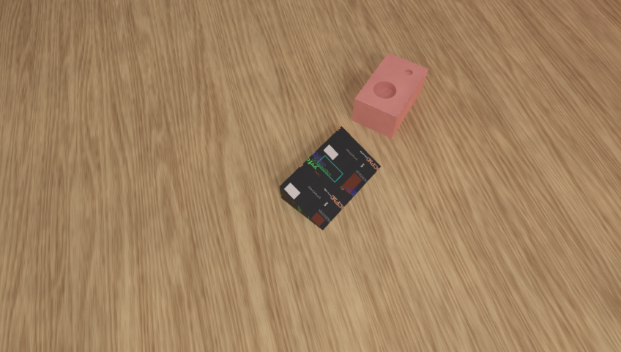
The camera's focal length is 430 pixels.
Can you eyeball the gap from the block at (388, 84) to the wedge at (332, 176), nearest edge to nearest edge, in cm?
3

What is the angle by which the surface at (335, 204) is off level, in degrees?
23

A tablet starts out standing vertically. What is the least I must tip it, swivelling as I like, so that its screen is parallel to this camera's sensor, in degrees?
58

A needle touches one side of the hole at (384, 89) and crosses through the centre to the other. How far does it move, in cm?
2

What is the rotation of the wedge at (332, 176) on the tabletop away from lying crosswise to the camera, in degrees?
49

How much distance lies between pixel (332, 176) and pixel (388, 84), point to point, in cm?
11

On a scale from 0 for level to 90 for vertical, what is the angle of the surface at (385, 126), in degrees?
90

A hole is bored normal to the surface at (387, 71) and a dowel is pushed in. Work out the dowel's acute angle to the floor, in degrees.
90

